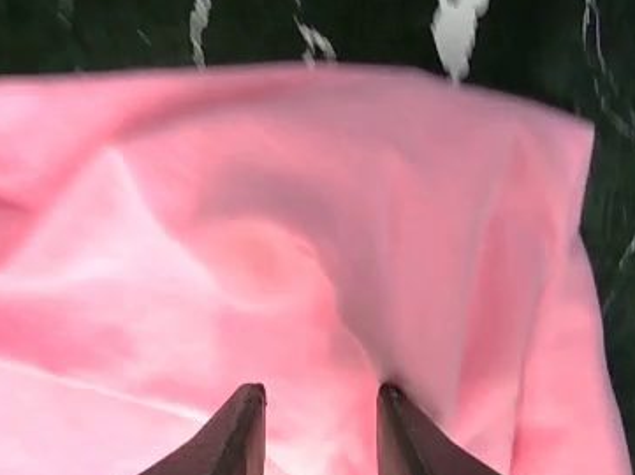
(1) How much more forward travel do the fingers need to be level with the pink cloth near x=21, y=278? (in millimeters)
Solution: 53 millimeters
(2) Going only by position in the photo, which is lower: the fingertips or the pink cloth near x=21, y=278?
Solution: the fingertips
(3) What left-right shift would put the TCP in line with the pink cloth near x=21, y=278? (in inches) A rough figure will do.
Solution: left by 3 inches
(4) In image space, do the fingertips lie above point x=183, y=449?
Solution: yes
